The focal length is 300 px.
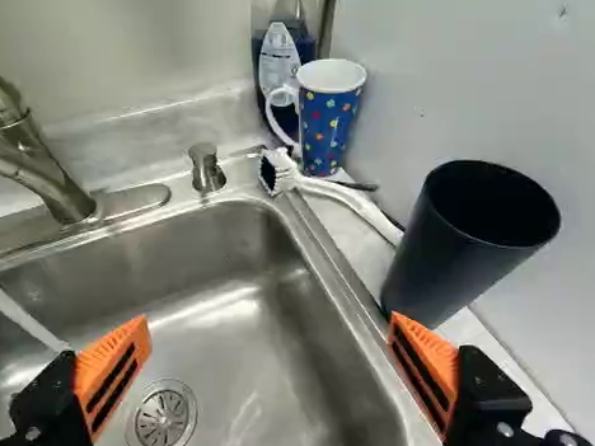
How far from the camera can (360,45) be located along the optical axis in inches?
16.64

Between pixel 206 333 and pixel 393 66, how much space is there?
1.598 feet

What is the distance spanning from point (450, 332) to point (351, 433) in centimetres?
20.1

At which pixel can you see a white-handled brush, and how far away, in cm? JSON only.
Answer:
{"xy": [329, 189], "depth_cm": 44.7}

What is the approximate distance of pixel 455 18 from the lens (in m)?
0.297

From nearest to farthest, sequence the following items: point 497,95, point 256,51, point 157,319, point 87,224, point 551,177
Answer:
point 551,177 < point 497,95 < point 87,224 < point 256,51 < point 157,319

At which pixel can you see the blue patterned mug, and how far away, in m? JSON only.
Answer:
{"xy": [332, 117], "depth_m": 0.414}

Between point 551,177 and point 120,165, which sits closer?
point 551,177

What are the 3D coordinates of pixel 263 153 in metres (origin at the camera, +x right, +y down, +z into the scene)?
(-0.051, -0.101, 0.450)

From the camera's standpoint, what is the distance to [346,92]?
1.279 ft

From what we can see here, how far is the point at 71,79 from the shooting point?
1.302 ft

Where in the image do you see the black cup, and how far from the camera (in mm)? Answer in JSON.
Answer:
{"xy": [432, 267], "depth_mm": 251}

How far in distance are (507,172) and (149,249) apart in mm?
443

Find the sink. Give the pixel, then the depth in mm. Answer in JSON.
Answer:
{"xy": [268, 372], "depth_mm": 485}

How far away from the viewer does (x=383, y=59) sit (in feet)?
1.286

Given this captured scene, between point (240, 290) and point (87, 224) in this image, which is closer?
point (87, 224)

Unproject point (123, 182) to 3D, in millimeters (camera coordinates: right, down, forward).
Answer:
(-283, -67, 475)

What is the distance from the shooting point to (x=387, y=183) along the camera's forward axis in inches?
17.38

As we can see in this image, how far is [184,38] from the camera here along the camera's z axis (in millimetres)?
436

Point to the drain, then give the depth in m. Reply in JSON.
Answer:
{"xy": [163, 418], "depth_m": 0.441}

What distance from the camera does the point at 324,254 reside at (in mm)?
399

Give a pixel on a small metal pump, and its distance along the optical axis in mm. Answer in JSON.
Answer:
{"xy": [206, 169], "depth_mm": 452}

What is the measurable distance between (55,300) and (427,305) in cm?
50.8
